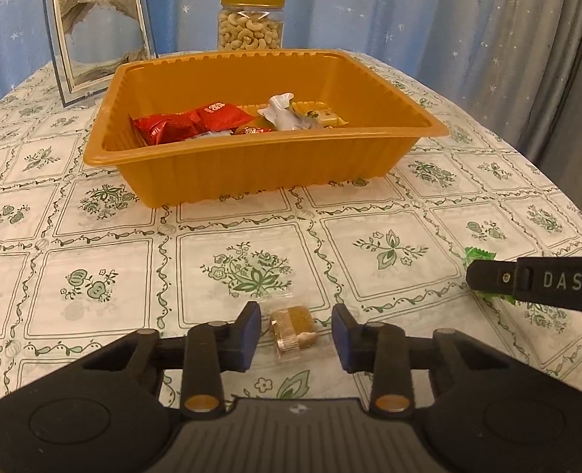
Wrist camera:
Say which is more distant from the camera: the point at <96, 171> or the point at <298, 339>. point at <96, 171>
How far is the brown candy located at <294, 330> from me, looking through this camera? Report lengths in millimetres. Digits only. 156
The point at <147, 276> and the point at <283, 403>: which of them is farther from the lens? point at <147, 276>
Is the distance from the camera to the point at <426, 102> smaller than the distance from the camera to the point at <331, 216>? Answer yes or no. No.
Estimate how far from the lens the point at <222, 205> is. Report lengths in millimetres. Digits only. 237
